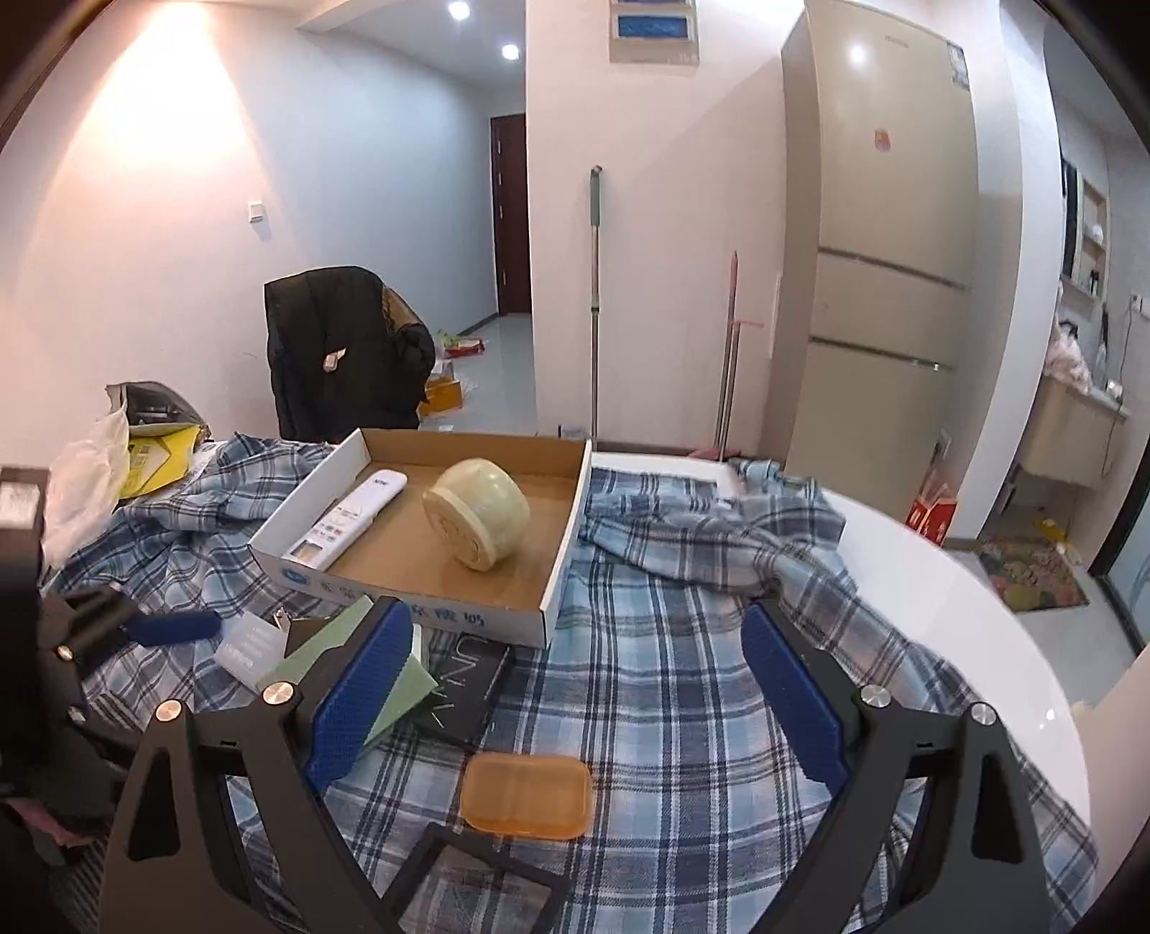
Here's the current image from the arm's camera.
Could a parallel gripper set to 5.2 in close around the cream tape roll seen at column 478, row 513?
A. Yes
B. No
A
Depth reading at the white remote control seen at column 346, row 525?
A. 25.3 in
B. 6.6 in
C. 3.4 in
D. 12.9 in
D
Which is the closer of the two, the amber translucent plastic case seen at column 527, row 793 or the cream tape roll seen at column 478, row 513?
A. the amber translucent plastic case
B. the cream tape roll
A
